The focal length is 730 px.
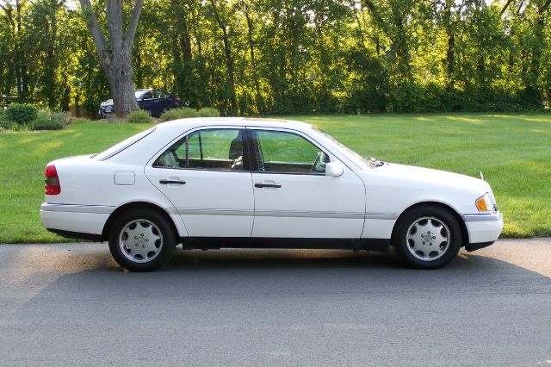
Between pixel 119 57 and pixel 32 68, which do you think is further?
pixel 32 68

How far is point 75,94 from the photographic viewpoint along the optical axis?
37344 millimetres

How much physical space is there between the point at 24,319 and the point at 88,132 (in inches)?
612

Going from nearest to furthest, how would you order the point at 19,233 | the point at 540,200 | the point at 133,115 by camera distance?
1. the point at 19,233
2. the point at 540,200
3. the point at 133,115

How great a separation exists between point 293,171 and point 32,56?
32.7 meters

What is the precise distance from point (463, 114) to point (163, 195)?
92.5 ft

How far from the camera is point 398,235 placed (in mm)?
7133

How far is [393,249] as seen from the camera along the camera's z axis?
829 centimetres

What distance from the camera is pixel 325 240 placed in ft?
23.4

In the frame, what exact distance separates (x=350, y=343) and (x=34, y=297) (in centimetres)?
282

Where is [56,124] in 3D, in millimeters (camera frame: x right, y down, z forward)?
(-6698, -1803, 22281)

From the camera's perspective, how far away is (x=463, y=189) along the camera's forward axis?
724 cm

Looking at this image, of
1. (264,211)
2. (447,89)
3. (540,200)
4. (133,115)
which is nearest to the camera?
(264,211)

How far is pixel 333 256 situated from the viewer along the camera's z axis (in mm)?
7930

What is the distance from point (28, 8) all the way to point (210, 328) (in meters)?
36.1

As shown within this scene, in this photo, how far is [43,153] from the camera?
15766 mm

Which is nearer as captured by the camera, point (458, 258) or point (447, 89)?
point (458, 258)

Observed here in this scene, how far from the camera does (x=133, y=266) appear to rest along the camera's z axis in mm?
7105

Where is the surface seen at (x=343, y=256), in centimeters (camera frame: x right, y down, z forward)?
(74, 79, 794)

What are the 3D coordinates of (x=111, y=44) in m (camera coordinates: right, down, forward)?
(-6.04, -5.12, 26.83)

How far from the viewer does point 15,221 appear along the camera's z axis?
31.2 ft

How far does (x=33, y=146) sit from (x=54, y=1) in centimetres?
1247

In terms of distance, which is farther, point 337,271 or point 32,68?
point 32,68
